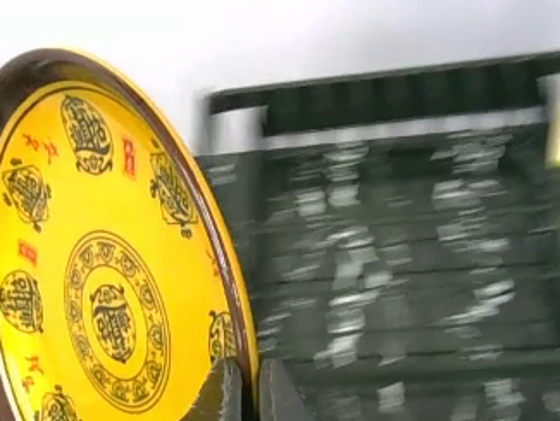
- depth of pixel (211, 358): 16.0 centimeters
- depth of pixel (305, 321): 61.8 centimeters
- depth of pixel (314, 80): 67.5 centimeters
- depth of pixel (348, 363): 58.5 centimeters
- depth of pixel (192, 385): 16.7 centimeters
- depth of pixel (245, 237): 68.9 centimeters
